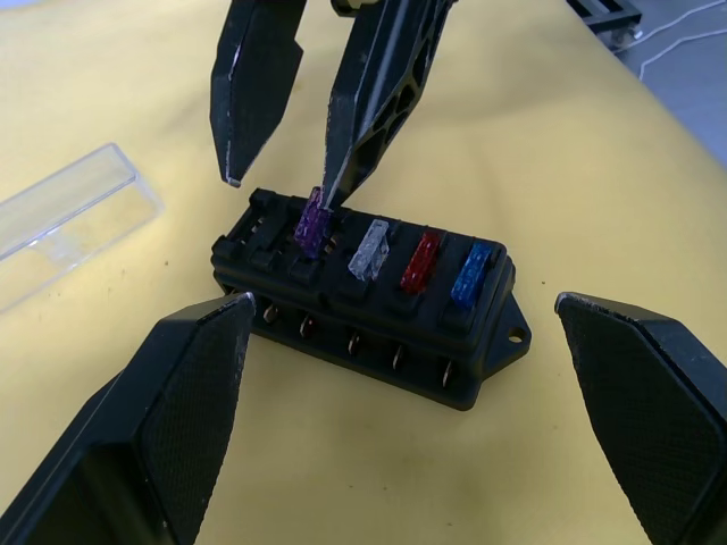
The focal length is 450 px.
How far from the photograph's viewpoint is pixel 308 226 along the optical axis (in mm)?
140

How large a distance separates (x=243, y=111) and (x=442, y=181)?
91 mm

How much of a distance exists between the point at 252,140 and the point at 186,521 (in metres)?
0.110

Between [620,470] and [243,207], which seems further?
[243,207]

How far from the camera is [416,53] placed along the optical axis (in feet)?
0.381

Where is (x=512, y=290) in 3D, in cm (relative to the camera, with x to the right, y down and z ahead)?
(5.3, 0.7, 16.0)

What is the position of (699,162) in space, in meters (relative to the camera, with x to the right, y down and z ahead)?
(0.137, -0.044, 0.182)

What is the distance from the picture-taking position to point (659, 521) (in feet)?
0.225

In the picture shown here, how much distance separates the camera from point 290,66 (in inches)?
5.84

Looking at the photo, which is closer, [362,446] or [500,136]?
[362,446]

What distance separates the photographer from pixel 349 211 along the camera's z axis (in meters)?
0.151

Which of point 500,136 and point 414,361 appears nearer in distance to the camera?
point 414,361

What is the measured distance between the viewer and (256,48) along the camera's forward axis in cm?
13.2

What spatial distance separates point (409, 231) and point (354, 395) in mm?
56

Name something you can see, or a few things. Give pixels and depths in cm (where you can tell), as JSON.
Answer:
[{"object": "fuse box", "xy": [364, 300], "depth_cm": 13.3}, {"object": "purple fuse", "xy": [309, 221], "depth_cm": 14.0}, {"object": "clear cover", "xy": [68, 221]}]

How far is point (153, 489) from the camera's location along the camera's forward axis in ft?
0.195

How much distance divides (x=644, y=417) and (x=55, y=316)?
0.667 feet

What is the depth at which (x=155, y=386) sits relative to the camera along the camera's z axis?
62 millimetres
